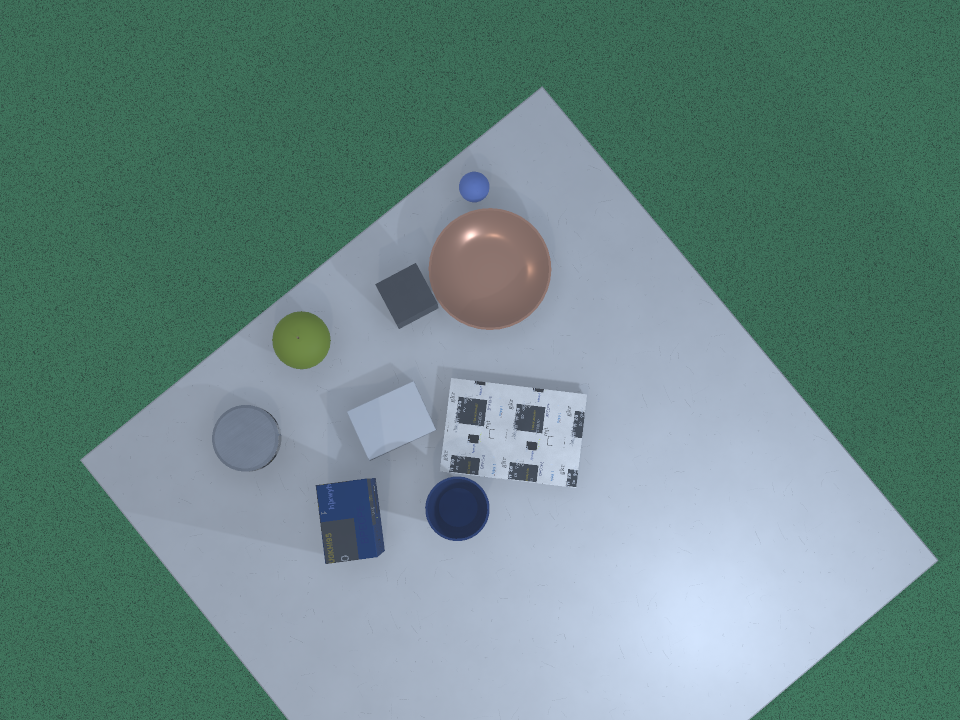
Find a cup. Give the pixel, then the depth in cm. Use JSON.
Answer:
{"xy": [457, 508], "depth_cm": 198.7}

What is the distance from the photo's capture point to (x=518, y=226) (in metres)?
1.995

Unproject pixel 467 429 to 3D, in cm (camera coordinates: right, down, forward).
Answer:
(-1.6, 8.9, 198.2)

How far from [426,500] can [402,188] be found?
0.872m

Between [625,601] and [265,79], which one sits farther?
[265,79]

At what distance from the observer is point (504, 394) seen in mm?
1985

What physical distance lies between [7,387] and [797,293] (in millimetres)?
1351

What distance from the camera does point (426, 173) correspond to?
2644mm

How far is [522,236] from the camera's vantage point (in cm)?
200.0

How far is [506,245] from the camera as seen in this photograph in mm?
2013

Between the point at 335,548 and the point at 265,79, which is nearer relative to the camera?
the point at 335,548

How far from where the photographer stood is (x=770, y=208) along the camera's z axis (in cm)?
264.1

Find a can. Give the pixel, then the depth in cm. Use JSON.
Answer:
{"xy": [246, 438], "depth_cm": 196.2}

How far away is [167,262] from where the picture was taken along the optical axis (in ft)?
8.632

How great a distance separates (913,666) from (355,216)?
1.208 metres

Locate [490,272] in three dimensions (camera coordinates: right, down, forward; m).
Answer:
(0.014, -0.114, 2.010)

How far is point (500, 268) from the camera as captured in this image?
2.010 meters

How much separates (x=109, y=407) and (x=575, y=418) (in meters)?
0.979

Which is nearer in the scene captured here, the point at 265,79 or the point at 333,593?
the point at 333,593
